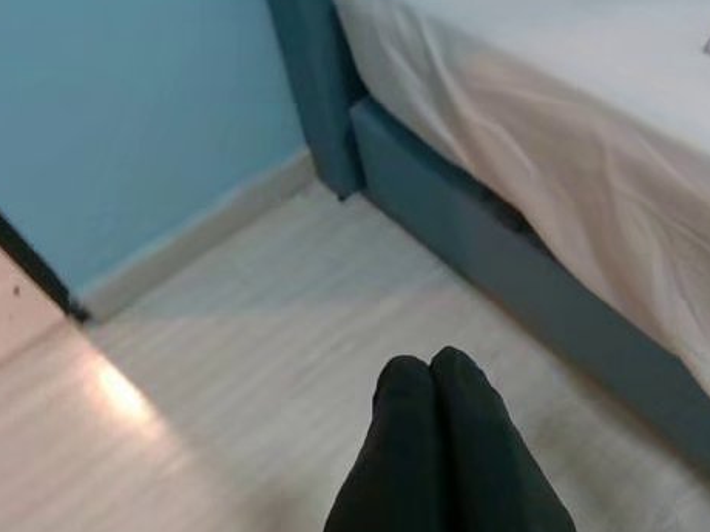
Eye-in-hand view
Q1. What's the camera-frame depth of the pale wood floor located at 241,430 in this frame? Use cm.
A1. 84.0 centimetres

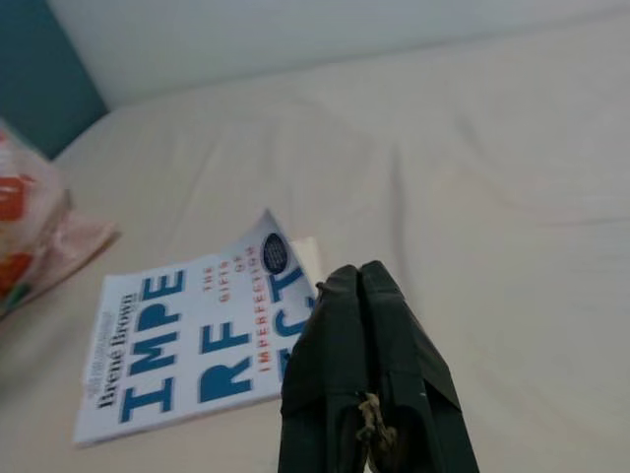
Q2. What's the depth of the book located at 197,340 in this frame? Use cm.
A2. 33.0 centimetres

